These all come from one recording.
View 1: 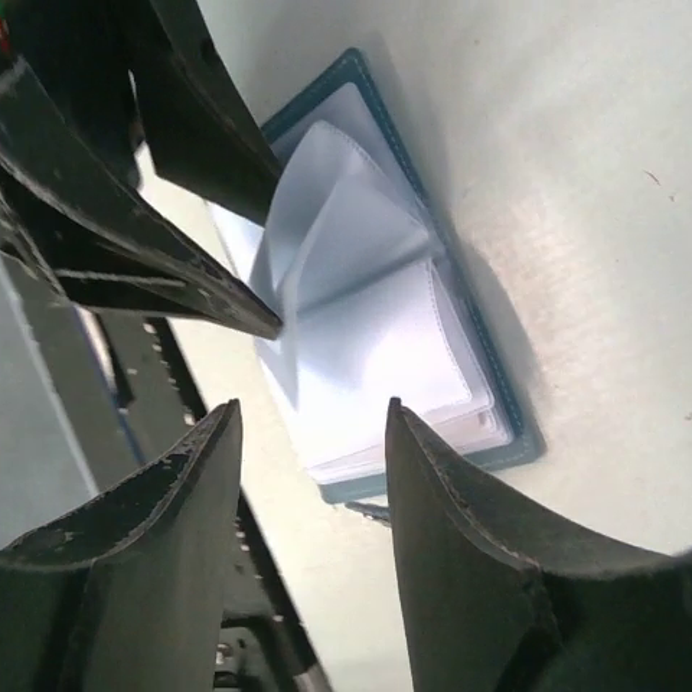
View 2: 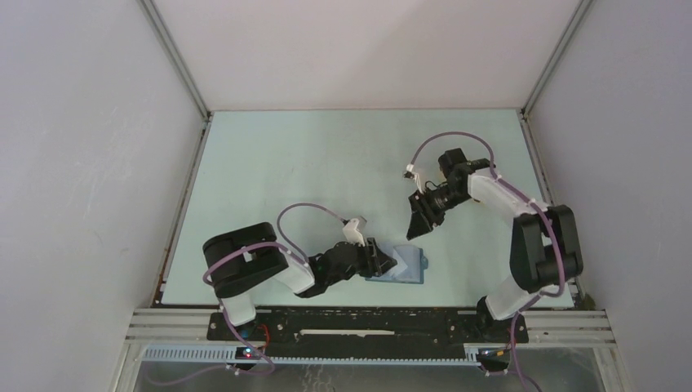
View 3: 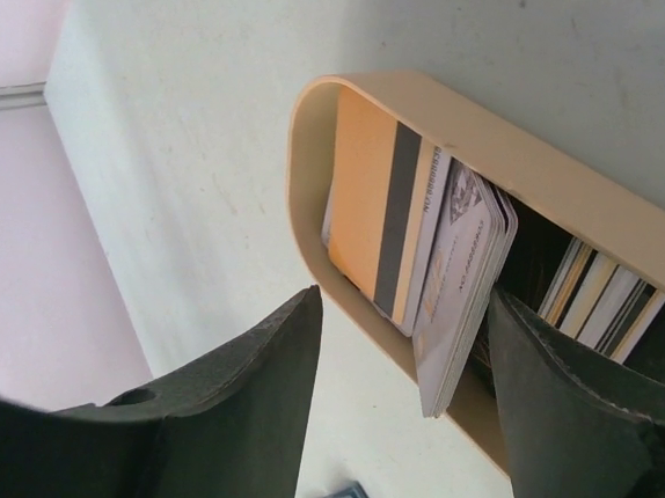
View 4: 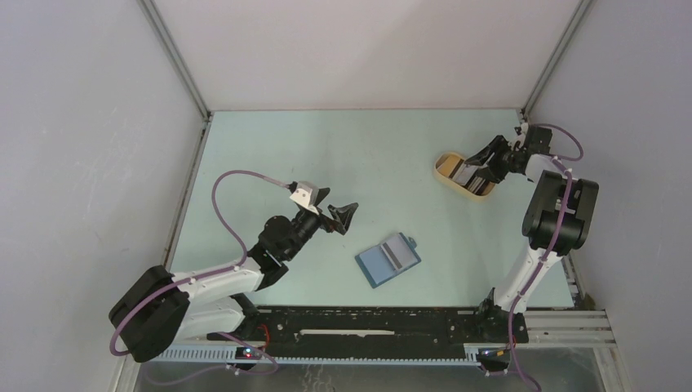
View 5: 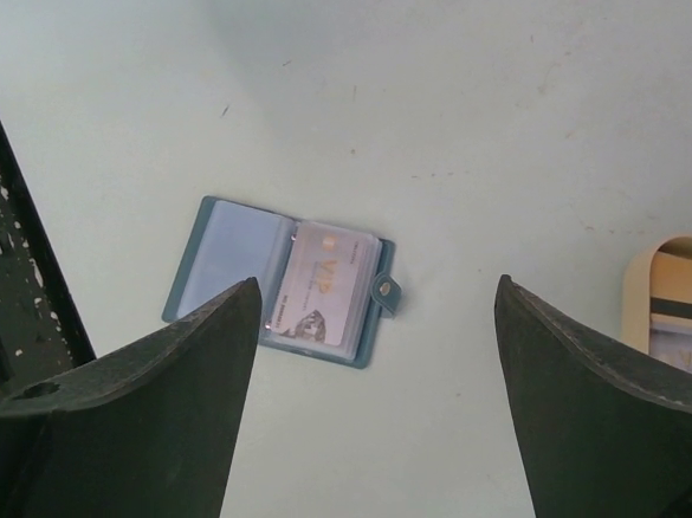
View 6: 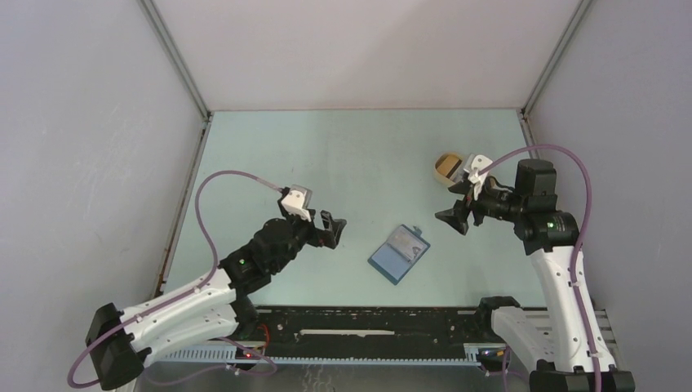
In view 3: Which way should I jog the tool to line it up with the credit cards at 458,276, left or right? I'm going with right.
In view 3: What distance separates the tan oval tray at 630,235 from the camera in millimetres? 129 mm.
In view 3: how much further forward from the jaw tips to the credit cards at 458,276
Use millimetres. About 11 mm.
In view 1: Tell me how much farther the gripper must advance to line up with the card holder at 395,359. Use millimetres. 57 mm from the fingertips.
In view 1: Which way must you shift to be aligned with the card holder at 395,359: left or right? Right!
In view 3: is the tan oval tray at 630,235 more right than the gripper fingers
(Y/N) Y.
